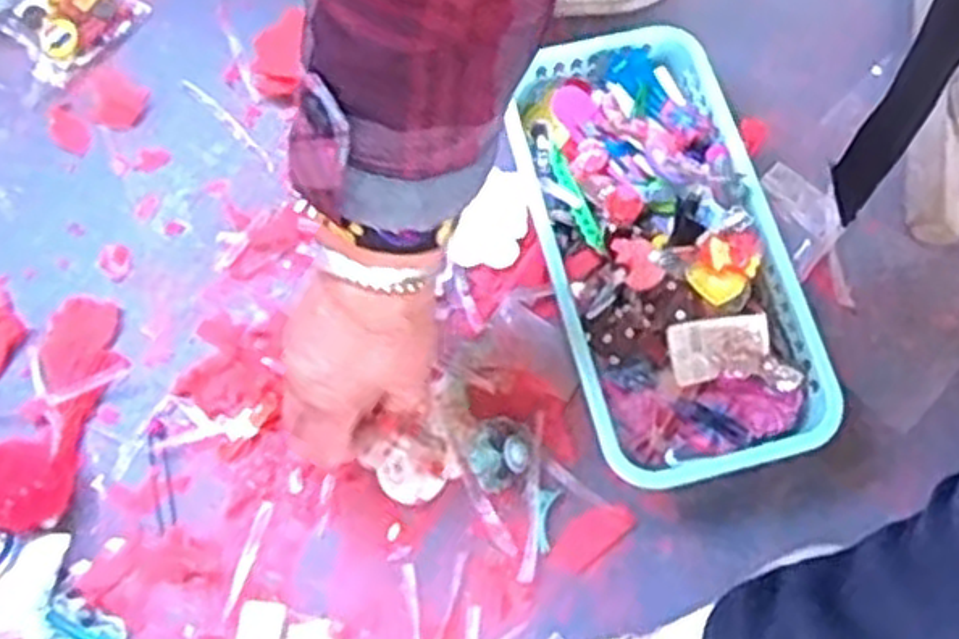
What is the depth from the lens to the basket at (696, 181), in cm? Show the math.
Opposite edges: (605, 34), (735, 471)
True span across the view ≈ 26.2 cm
Apparent span = √((735 - 605)² + (471 - 34)²) = 456 px
Focal length ≈ 1020 px
Depth = focal length × true span / apparent span = 1020 × 26.2 / 456 = 58.6 cm
